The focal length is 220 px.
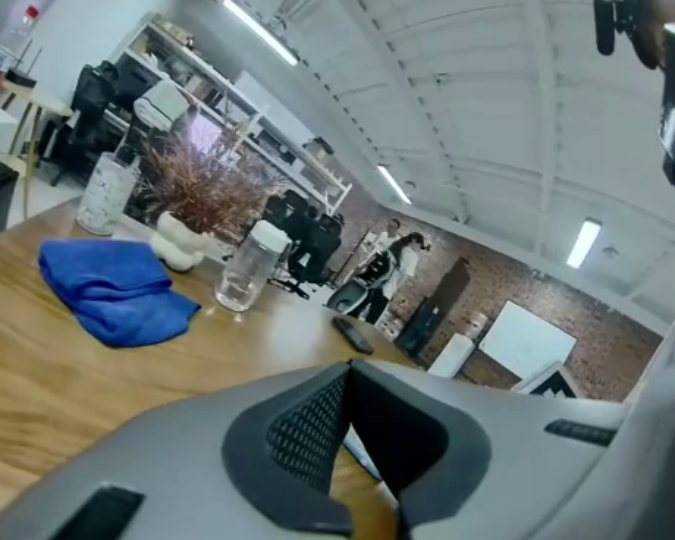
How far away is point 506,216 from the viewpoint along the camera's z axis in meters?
2.937

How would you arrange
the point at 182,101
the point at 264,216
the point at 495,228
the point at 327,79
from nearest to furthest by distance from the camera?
the point at 182,101 → the point at 264,216 → the point at 327,79 → the point at 495,228

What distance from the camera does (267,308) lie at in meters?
0.464

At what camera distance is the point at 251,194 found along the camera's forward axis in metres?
0.349

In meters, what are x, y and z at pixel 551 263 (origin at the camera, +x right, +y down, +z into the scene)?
(3.313, -0.050, 2.625)

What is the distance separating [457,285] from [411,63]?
2.902m

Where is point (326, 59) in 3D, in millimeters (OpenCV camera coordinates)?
(-167, -2731, 2180)

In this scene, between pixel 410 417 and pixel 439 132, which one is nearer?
pixel 410 417

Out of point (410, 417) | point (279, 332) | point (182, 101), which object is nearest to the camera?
point (410, 417)

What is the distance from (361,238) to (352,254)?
1.363 ft

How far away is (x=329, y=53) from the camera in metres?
2.054

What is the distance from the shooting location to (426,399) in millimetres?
71

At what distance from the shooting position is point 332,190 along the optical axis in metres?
3.923

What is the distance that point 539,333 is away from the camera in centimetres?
244.3

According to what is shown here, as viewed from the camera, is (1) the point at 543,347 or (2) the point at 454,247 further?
(2) the point at 454,247

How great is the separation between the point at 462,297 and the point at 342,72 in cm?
381.1

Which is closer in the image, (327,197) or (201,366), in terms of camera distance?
(201,366)

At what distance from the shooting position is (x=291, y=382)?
3.43 inches

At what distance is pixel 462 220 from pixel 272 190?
4270 millimetres

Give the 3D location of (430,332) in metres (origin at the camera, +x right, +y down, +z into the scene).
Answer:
(1.471, 1.008, 3.314)

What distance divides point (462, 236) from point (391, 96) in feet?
8.821

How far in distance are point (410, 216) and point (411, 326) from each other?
7.988 feet

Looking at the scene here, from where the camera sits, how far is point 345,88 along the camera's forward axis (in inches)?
102.05
